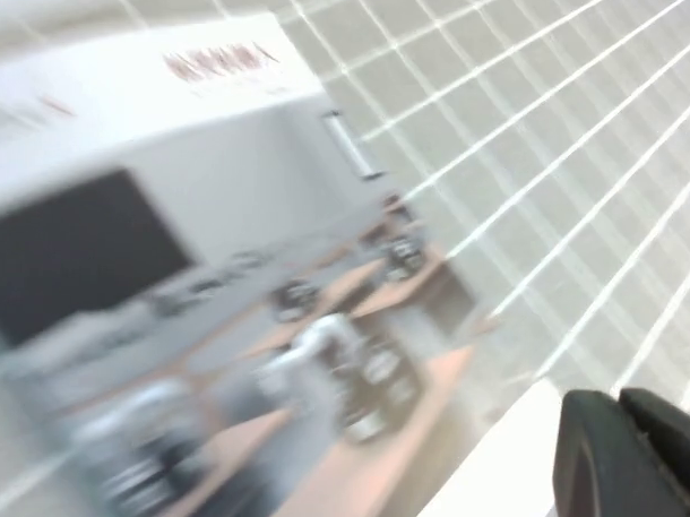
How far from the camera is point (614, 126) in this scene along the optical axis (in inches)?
21.05

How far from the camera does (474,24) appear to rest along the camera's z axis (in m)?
0.50

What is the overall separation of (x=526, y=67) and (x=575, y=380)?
239mm

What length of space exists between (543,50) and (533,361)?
0.26 metres

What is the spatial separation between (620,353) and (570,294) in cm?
4.7

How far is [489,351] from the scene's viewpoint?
0.38 m

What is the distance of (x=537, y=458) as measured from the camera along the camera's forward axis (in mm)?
362

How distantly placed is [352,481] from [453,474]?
56 millimetres

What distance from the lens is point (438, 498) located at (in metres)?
0.32

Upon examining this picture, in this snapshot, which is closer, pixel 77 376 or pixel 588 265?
pixel 77 376

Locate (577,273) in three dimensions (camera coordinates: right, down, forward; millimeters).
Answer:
(150, 10, 442)

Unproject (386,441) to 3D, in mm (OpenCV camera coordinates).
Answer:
(20, 87, 324)

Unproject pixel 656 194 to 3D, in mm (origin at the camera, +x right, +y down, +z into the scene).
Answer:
(236, -49, 521)

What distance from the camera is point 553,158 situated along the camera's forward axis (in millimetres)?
482

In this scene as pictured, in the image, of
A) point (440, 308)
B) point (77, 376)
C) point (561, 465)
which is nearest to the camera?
point (561, 465)

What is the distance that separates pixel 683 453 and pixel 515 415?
288 mm

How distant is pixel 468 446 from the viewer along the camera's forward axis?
1.131ft

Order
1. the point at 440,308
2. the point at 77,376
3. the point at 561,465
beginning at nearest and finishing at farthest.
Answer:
the point at 561,465
the point at 77,376
the point at 440,308

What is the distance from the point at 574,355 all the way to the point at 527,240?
0.253 ft

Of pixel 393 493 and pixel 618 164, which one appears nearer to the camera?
pixel 393 493

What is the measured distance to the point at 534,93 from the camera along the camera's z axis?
502 mm

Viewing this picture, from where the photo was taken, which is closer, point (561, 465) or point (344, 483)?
point (561, 465)

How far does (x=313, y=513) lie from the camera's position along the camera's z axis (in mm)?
294
